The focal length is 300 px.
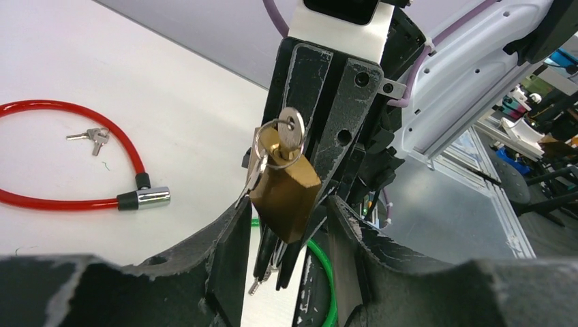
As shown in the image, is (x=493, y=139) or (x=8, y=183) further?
(x=493, y=139)

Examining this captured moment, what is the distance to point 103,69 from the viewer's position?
51.2 cm

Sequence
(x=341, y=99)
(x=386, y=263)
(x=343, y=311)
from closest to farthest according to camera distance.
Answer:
(x=386, y=263), (x=343, y=311), (x=341, y=99)

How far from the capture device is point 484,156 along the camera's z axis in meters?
0.999

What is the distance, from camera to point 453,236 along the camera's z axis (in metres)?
0.627

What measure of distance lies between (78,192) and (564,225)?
3.523 m

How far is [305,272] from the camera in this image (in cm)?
42.0

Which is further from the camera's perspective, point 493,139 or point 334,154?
point 493,139

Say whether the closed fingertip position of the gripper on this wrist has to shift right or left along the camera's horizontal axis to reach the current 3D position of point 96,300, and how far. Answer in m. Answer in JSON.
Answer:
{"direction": "left", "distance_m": 0.020}

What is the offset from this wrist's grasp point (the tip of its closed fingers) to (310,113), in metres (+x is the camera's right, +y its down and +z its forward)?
(0.011, -0.046, 0.011)

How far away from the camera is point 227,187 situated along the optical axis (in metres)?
0.461

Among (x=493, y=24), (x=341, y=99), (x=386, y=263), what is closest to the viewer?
(x=386, y=263)

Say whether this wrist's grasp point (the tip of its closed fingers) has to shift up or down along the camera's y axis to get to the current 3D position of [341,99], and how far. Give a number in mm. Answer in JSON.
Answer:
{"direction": "up", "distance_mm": 54}

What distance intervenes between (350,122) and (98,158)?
1.254 ft

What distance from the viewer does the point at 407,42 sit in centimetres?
22.7

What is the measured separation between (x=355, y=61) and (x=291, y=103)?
0.040m

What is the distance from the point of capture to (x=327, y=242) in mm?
470

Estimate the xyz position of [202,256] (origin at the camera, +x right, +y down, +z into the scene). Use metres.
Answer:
(-0.023, 0.024, 0.076)

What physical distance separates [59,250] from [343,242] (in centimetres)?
35.1

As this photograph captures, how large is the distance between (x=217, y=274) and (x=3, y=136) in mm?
456

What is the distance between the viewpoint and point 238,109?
600mm

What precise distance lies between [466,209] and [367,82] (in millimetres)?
704

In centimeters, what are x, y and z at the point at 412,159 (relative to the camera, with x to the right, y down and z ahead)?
(31.2, -1.3, 77.0)

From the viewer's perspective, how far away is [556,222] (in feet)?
8.416

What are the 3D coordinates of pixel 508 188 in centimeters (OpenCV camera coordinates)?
(86.7, 9.6, 118.0)

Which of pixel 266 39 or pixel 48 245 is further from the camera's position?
pixel 266 39

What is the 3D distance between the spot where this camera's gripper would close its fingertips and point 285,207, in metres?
0.030
